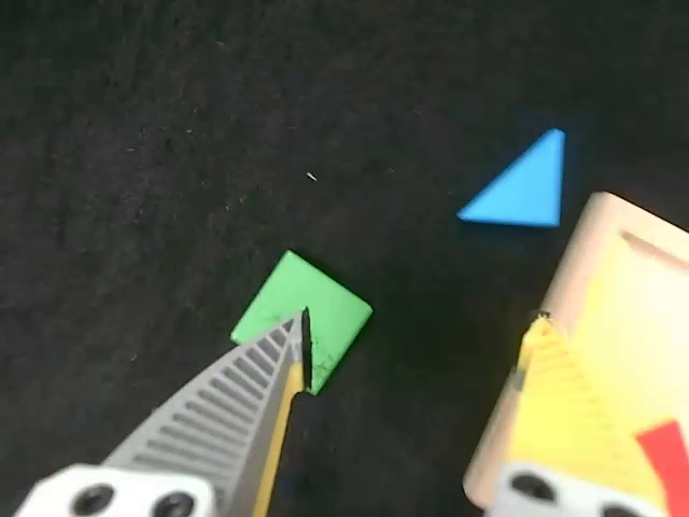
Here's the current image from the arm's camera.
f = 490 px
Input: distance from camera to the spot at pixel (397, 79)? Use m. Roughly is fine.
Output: 0.18
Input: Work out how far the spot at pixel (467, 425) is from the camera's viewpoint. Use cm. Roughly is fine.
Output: 18
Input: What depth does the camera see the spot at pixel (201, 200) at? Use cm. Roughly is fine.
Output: 17
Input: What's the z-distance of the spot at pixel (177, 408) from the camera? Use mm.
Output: 92
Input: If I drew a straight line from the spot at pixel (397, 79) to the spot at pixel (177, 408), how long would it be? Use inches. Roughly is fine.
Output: 5
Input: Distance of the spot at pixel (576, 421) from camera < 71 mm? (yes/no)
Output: No
